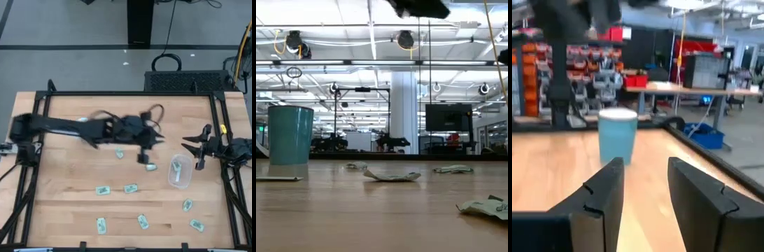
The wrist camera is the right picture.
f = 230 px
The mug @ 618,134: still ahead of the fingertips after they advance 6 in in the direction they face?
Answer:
yes
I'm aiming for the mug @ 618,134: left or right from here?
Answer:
left
